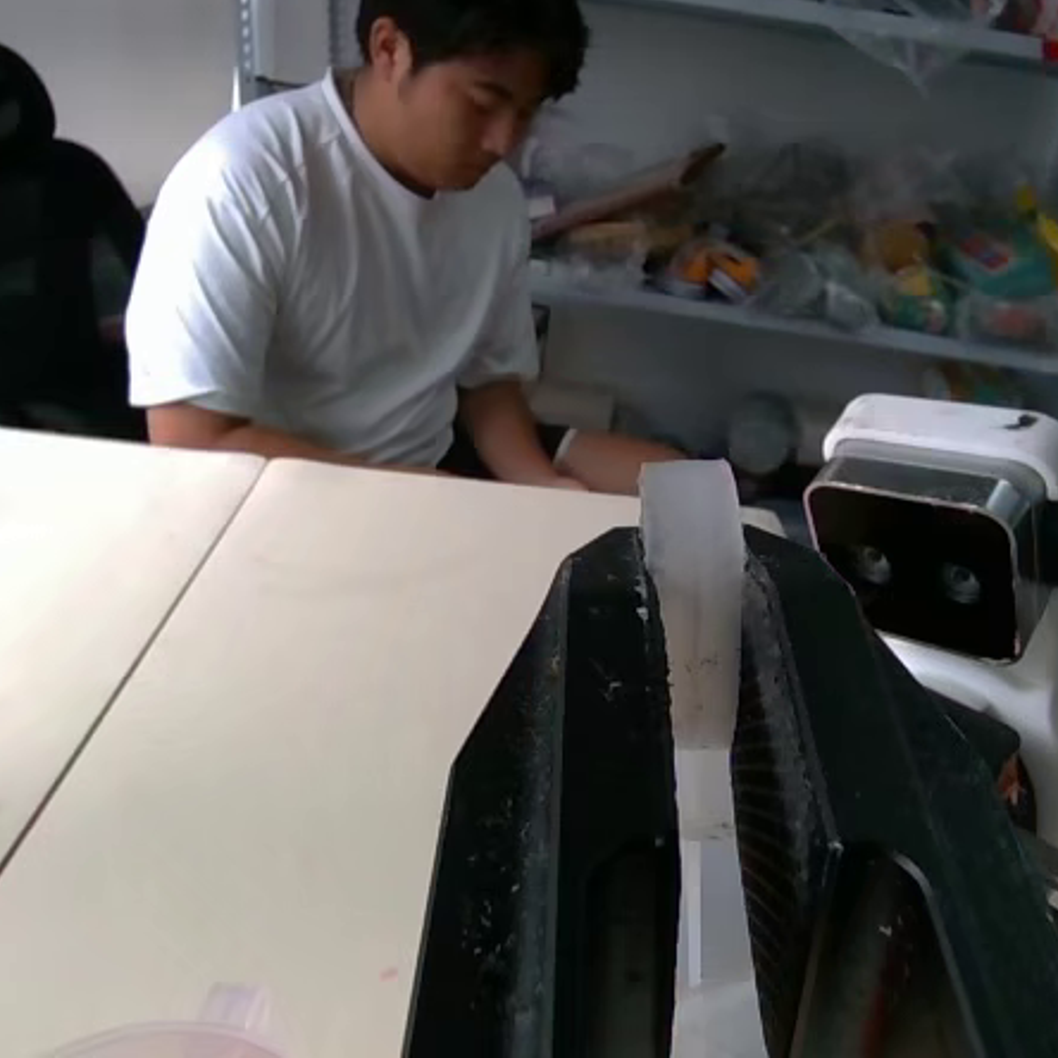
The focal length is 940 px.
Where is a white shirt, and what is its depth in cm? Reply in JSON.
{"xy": [315, 301], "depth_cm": 94.7}
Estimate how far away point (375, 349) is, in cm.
102.0
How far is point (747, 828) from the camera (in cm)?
7.4
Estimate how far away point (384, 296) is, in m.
0.99
